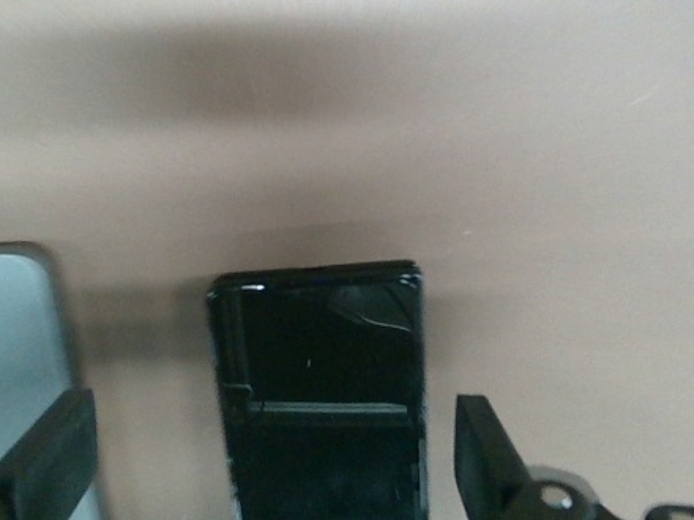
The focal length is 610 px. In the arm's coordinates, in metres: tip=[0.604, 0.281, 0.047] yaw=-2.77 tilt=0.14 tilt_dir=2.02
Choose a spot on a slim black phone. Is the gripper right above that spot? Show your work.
Slim black phone: pixel (316, 345)
Spot straight below the gripper: (287, 336)
Gap right in the picture ≈ 0.009 m
Gap up in the picture ≈ -0.004 m
Picture right, in the arm's axes = (cos(yaw), sin(yaw)) = (cos(-2.77), sin(-2.77)) = (-0.932, -0.363)
Picture up, in the arm's axes = (-sin(yaw), cos(yaw)) = (0.363, -0.932)
Move = gap right × picture right + gap up × picture up = 0.009 × (-0.932, -0.363) + (-0.004) × (0.363, -0.932) = (-0.010, 0.000) m
New position = tip + move = (0.604, 0.281) + (-0.010, 0.000) = (0.594, 0.281) m
Distance to move = √((-0.010)² + 0.000²) = 0.010 m
Lined up (within 0.02 m)? 0.010 < 0.02, so yes
